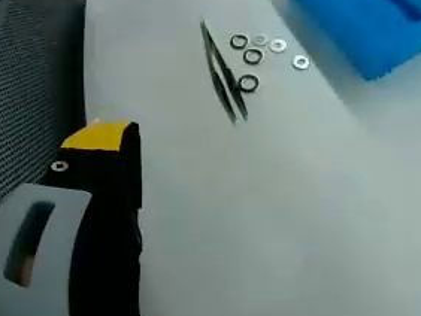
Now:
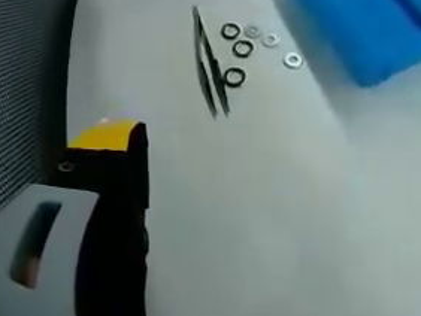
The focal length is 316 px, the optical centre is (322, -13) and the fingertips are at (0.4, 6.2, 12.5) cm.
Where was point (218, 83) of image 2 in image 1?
[234, 90]
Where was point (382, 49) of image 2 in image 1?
[383, 45]
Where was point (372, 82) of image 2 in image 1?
[376, 76]
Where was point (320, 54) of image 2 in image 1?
[325, 54]
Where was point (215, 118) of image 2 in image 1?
[235, 124]
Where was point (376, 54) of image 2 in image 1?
[378, 49]
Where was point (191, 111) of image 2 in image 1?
[211, 119]
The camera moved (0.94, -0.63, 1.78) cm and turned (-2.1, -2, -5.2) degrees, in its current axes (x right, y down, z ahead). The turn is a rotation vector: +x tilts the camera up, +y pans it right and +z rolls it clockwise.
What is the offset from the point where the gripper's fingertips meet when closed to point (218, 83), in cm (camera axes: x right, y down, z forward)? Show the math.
Same point in image 1: (234, 90)
Lens distortion: large, but it mostly cancels out here
Without the rotation = (234, 90) rotated by (2.1, 2, 5.2) degrees = (238, 69)
Shift in x = 238 - 218 = 20 px
Pixels from centre = 238 - 322 = -84 px
Depth = (focal length · move right - pixels from centre · move ahead) / shift = (316 · 0.94 - (-84) · 1.78) / 20 = (297.04 - (-149.52)) / 20 = 446.56 / 20 = 22.3 cm
Right of the camera ≈ -7.9 cm
Down from the camera ≈ 7.4 cm
From the fingertips = (right, down, depth) - fingertips = (-7.9, 7.4, 22.3) - (0.4, 6.2, 12.5) = (-8.3, 1.2, 9.8) cm
Is that point where the fingertips would close? no
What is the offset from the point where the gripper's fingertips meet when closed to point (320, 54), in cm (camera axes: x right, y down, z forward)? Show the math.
Same point in image 1: (325, 54)
Lens distortion: small
Without the rotation = (325, 54) rotated by (2.1, 2, 5.2) degrees = (330, 43)
Shift in y = 43 - 54 = -11 px
Pixels from centre = 43 - (-13) = 56 px
Depth = (focal length · move down - pixels from centre · move ahead) / shift = (316 · (-0.63) - 56 · 1.78) / (-11) = (-199.08 - 99.68) / (-11) = -298.76 / (-11) = 27.2 cm
Right of the camera = (x - centre x) · depth / focal length = (320 - 322) · 27.2 / 316 = -0.2 cm
Down from the camera = (y - centre y) · depth / focal length = (54 - (-13)) · 27.2 / 316 = 5.8 cm
From the fingertips = (right, down, depth) - fingertips = (-0.2, 5.8, 27.2) - (0.4, 6.2, 12.5) = (-0.6, -0.4, 14.7) cm
Is that point where the fingertips would close? no
